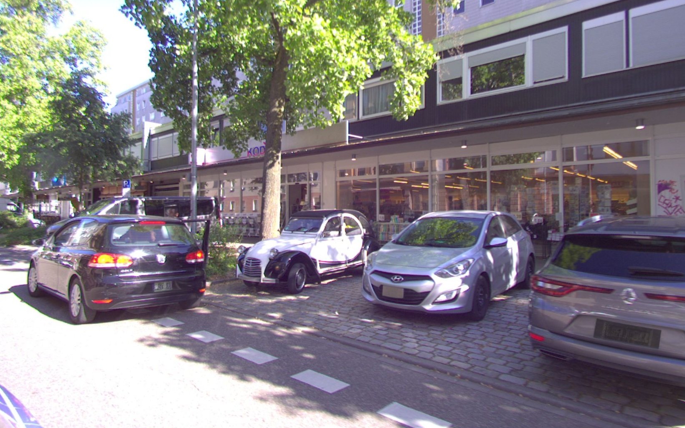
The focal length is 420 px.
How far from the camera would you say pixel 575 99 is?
38.6 feet

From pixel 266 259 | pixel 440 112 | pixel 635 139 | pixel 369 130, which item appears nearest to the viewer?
pixel 266 259

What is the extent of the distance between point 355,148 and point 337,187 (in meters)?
3.67

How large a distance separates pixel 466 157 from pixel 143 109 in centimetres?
7937

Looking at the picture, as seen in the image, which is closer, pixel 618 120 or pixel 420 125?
pixel 618 120

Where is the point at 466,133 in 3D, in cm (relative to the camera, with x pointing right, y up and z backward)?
(352, 223, -1175)

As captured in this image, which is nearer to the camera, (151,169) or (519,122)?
(519,122)

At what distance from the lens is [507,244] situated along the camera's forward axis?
6.20m

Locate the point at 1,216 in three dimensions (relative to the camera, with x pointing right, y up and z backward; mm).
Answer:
(-22880, -143, -27868)

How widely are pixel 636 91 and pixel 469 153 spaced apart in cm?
474

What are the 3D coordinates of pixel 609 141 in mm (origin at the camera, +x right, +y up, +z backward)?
(7220, 1909, -11219)

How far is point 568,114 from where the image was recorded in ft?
39.0

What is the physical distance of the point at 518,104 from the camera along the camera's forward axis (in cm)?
1282

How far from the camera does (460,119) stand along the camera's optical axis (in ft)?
46.3

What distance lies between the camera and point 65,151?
72.3ft

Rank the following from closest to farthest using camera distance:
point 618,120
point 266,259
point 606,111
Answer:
point 266,259
point 606,111
point 618,120

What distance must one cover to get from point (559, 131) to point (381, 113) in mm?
6870

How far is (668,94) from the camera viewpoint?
1033 centimetres

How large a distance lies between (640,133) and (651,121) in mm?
430

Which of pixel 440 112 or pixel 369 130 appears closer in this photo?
pixel 440 112

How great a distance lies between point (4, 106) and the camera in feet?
84.3

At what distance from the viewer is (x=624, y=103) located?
11.0 m

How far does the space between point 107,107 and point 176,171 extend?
4597 millimetres
